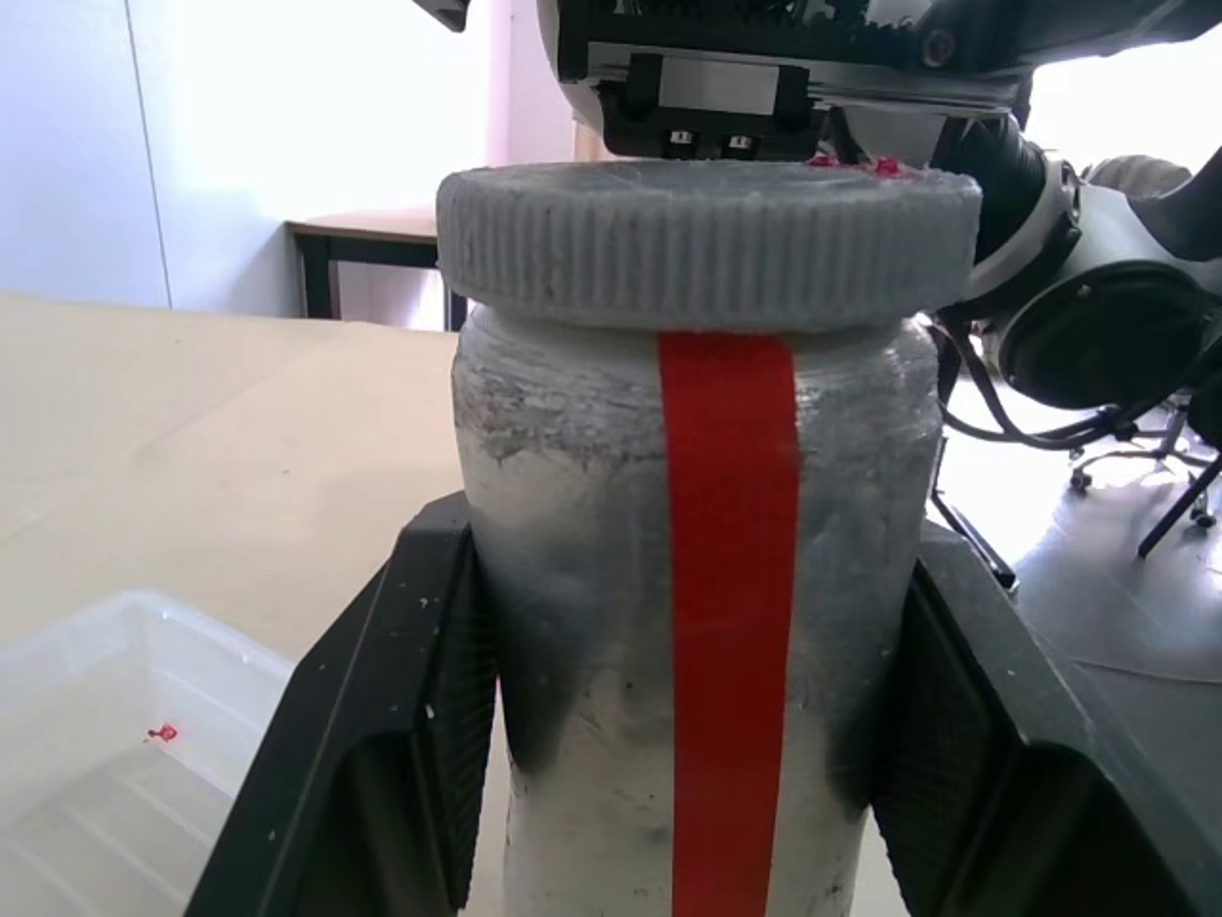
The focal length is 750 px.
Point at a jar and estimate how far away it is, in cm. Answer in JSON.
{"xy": [571, 707], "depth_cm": 7.1}
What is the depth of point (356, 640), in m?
0.067
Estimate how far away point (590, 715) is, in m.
0.070
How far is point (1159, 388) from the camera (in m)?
0.281
